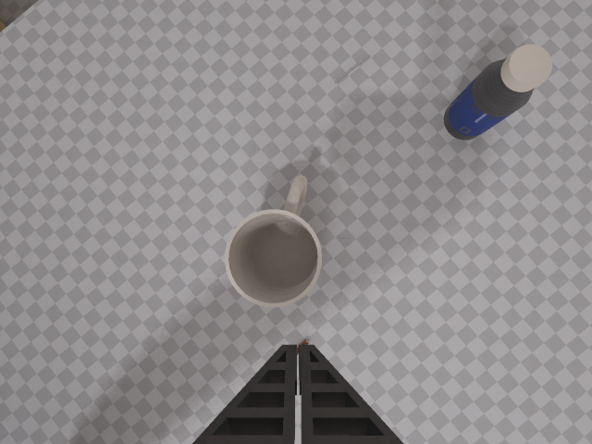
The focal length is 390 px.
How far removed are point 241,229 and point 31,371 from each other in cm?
29.8

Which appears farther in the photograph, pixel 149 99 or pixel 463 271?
pixel 149 99

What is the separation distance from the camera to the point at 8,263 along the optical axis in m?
0.413

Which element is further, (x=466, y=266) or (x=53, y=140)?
(x=53, y=140)

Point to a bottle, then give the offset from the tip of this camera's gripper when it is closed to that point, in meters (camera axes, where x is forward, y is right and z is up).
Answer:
[498, 92], offset (0.164, 0.156, 0.146)

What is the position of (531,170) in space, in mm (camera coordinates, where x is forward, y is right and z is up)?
(391, 239, 52)

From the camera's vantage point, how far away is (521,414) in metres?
0.378

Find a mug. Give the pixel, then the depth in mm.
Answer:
[275, 253], 395 mm

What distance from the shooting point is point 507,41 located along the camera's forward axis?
0.399 metres

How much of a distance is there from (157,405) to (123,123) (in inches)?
11.76

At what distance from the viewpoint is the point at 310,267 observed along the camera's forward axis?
392mm

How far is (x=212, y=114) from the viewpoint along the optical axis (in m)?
0.411

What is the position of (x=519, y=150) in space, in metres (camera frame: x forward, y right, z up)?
(0.392, 0.227, 0.073)

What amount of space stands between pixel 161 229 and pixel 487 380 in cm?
36.3

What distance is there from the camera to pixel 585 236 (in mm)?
384

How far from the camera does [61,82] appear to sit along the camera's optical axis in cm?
42.2

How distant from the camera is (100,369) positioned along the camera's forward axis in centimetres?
40.1
